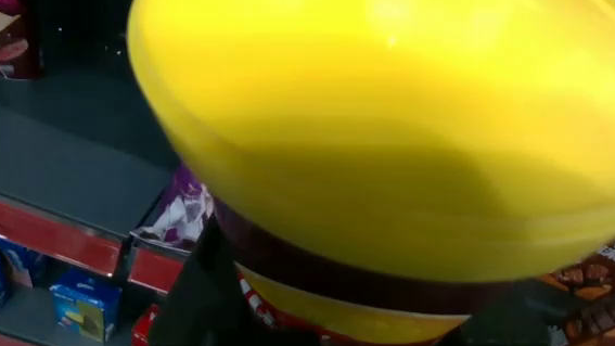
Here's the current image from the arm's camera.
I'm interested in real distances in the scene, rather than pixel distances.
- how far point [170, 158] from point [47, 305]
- 45.3 centimetres or so.
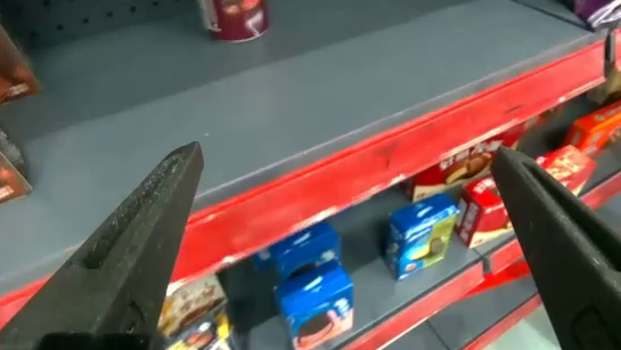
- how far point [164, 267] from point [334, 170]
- 18.1 centimetres or so.
